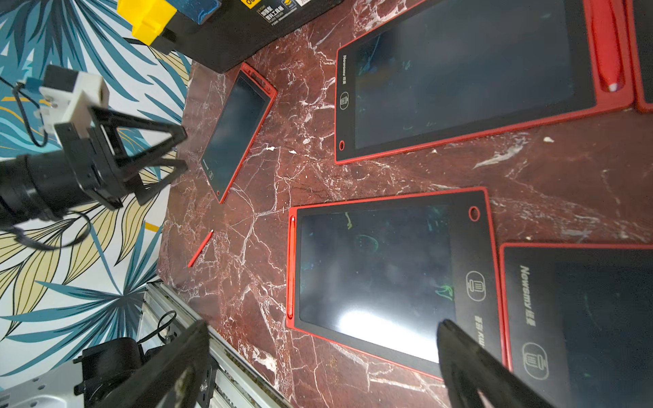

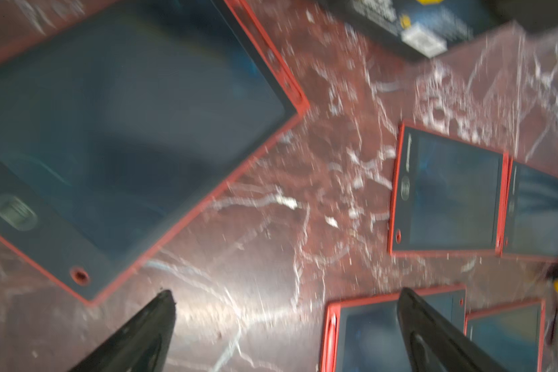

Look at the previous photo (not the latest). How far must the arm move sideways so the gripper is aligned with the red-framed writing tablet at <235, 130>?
Estimate: 16.7 cm left.
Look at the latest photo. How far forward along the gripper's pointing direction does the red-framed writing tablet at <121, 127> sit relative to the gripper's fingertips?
Roughly 9.1 cm.
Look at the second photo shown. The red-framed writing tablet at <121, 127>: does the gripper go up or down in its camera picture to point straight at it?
It has to go up to point at the red-framed writing tablet at <121, 127>.
